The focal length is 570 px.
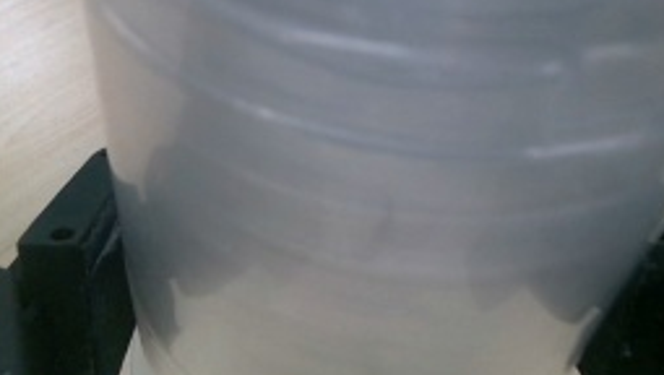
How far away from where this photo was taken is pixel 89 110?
0.27 m

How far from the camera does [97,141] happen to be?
0.833 feet

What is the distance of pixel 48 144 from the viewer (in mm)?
249

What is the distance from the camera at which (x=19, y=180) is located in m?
0.23

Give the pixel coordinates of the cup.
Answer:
(399,126)

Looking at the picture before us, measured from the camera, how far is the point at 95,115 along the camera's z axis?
0.26 meters
